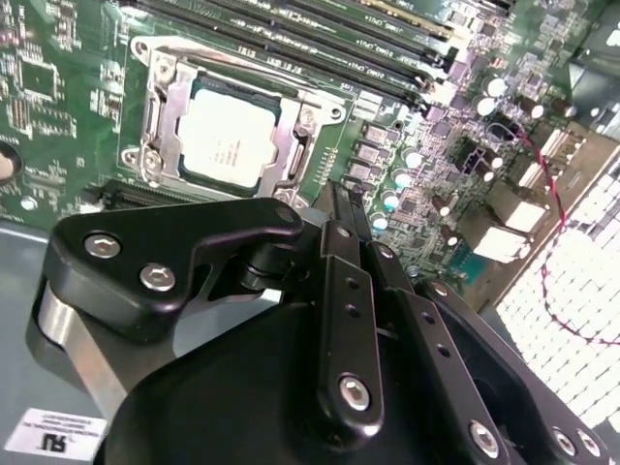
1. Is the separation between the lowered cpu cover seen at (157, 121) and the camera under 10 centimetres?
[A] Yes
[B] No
B
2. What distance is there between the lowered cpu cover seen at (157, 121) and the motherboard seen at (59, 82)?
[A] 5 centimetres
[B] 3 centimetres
A
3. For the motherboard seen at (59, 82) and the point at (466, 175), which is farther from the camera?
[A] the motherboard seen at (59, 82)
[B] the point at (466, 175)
B
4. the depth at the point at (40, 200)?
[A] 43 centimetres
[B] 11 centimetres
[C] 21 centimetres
C
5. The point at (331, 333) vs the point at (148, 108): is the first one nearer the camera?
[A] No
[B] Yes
B
